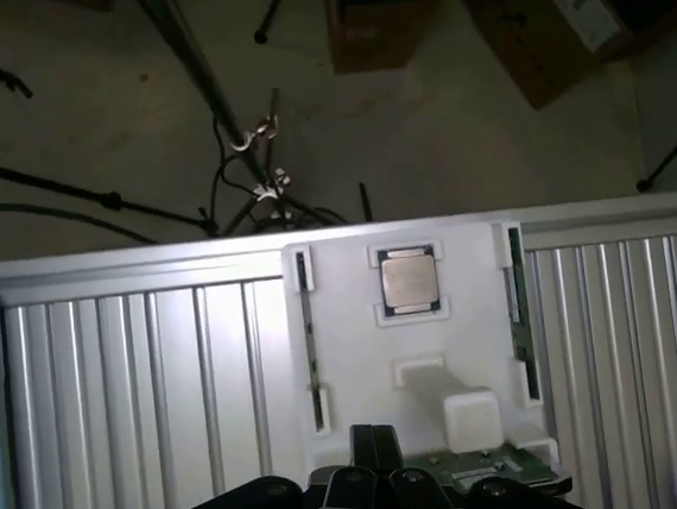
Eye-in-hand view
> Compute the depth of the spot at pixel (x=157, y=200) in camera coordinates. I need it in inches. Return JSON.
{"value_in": 48.1}
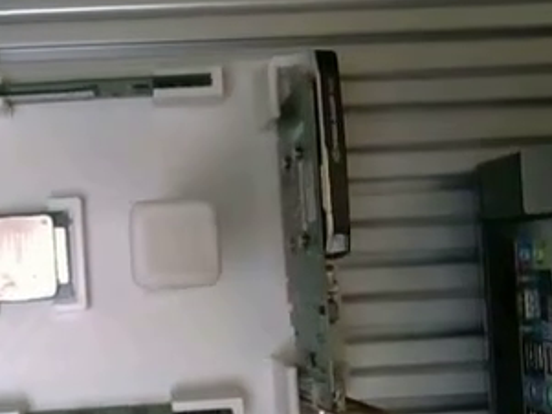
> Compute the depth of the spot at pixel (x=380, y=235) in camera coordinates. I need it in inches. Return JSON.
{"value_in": 16.0}
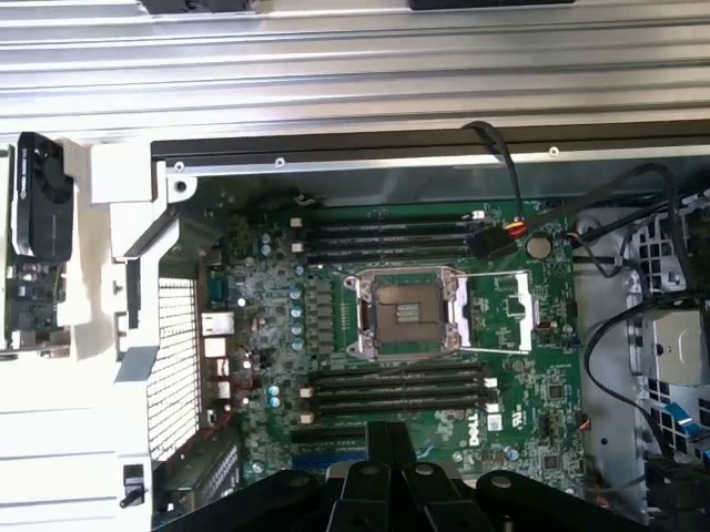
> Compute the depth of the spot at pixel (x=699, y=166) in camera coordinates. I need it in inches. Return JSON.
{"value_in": 10.0}
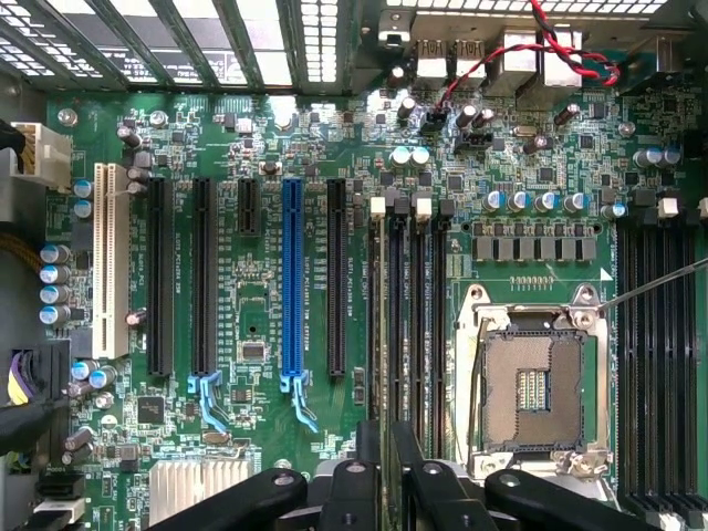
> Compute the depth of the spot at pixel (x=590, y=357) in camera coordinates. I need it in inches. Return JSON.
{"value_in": 8.5}
